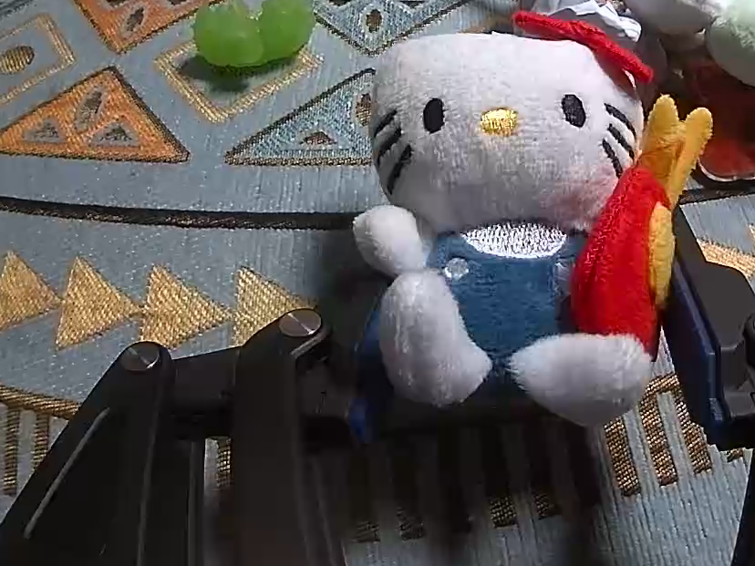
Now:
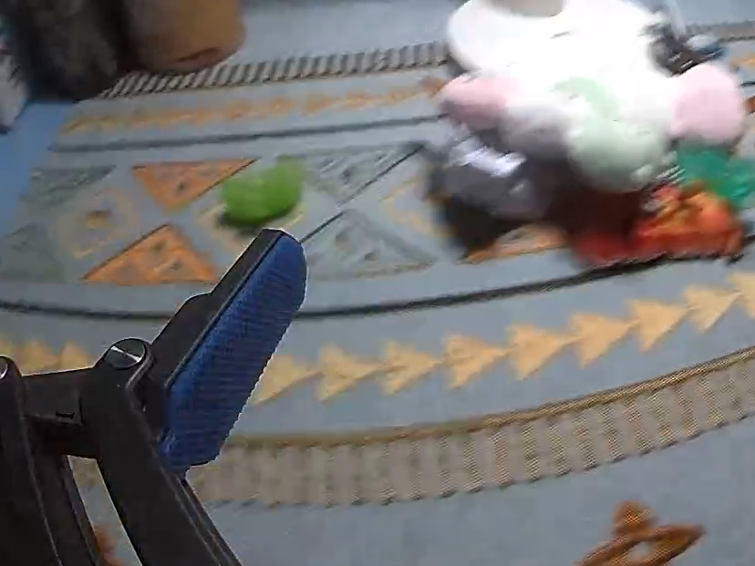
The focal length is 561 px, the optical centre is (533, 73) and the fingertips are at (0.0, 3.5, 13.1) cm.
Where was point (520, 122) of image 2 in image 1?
out of view
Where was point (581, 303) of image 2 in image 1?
[699, 228]
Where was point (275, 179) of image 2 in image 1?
[275, 13]
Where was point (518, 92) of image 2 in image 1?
out of view
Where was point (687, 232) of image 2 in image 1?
out of view
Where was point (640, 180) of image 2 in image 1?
out of view
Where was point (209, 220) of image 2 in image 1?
[170, 65]
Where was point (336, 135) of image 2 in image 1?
out of view
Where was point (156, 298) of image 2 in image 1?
[82, 181]
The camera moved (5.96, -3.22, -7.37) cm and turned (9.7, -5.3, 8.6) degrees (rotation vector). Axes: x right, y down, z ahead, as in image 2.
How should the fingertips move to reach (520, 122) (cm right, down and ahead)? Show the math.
In image 1: out of view, so can't triangulate
Estimated depth ~ 25.6 cm
Right of the camera = (x - centre x) * depth / focal length = (520 - 533) * 25.6 / 561 = -0.6 cm
Down from the camera = (y - centre y) * depth / focal length = (122 - 73) * 25.6 / 561 = 2.2 cm
Offset = (right, down, depth) - fingertips = (-0.6, 2.2, 25.6) - (0.0, 3.5, 13.1) = (-0.6, -1.3, 12.5) cm
Is that point where the fingertips would close? no
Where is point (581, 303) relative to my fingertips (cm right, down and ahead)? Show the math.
In image 1: (699, 228)
Lens distortion: small
With the camera's turn undone = (699, 228) rotated by (-9.7, 5.3, -8.6) degrees = (801, 310)
Parallax in x = 801 - 581 = 220 px
Pixels from centre = 801 - 533 = 268 px
Depth = (focal length * move right - pixels from centre * move ahead) / parallax = (561 * 5.96 - 268 * (-7.37)) / 220 = (3343.56 - (-1975.16)) / 220 = 5318.72 / 220 = 24.2 cm
Right of the camera ~ 2.2 cm
Down from the camera ~ 10.6 cm
Offset = (right, down, depth) - fingertips = (2.2, 10.6, 24.2) - (0.0, 3.5, 13.1) = (2.2, 7.1, 11.1) cm
Is that point where the fingertips would close? no
